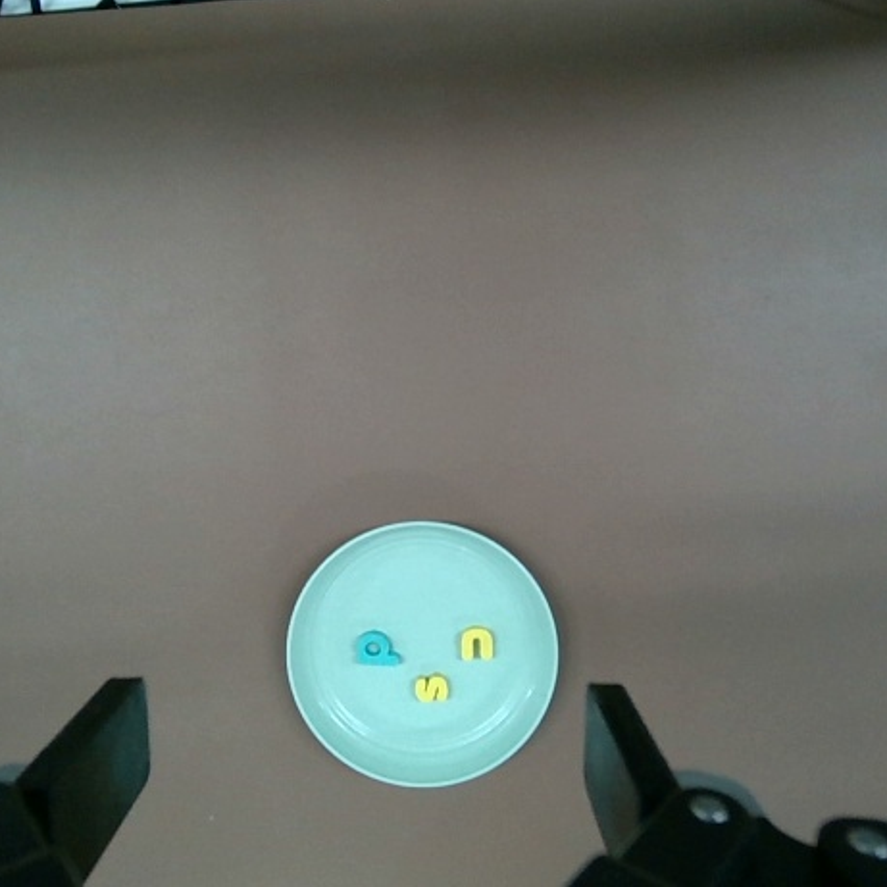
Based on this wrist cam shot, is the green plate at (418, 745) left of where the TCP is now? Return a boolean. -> False
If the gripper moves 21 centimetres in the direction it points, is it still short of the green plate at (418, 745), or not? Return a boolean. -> True
